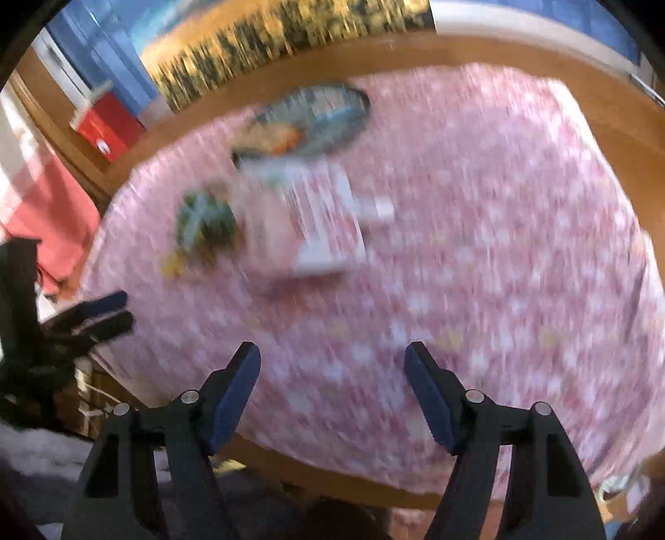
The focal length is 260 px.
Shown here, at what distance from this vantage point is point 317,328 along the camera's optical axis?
0.486 ft

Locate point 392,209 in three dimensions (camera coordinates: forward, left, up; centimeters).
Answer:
(17.5, -4.2, 4.9)

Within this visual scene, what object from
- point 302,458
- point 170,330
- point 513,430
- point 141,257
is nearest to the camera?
point 513,430

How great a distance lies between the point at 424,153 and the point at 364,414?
20.3cm

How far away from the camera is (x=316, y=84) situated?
0.277m

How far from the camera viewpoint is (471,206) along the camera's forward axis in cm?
15.2

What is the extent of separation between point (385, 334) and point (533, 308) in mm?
91

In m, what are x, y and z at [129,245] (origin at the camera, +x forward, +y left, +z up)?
(0.300, 0.315, 0.051)

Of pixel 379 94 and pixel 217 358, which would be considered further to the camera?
pixel 379 94

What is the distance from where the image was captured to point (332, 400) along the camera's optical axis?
11.9cm

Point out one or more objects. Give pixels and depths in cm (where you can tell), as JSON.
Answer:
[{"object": "red box", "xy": [108, 128]}, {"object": "tray", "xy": [307, 121], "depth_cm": 27.1}, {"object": "green packet", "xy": [204, 224], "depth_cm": 19.2}]

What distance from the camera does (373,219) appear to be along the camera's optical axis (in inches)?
6.98

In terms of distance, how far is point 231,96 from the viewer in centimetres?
30.3

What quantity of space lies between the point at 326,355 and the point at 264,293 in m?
0.072

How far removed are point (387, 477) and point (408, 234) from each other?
14.6 centimetres

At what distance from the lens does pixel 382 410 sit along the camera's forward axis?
111mm

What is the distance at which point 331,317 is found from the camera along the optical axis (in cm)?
15.0

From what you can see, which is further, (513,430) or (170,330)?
(170,330)
